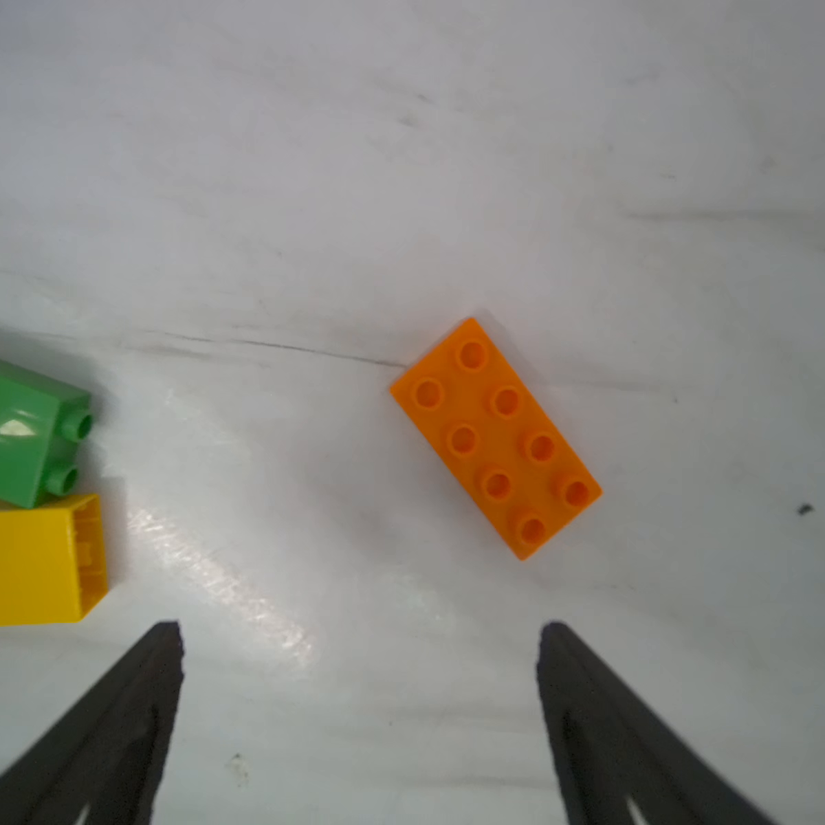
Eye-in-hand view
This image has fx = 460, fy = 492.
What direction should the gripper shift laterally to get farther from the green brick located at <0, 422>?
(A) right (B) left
A
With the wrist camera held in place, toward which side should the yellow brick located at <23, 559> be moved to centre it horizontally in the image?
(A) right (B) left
A
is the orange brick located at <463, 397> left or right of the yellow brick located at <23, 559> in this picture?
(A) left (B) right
B
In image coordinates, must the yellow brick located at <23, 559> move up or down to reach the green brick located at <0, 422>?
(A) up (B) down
A
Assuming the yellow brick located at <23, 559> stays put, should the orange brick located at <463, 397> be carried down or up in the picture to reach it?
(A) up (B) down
B
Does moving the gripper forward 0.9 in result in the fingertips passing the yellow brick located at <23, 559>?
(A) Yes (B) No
B
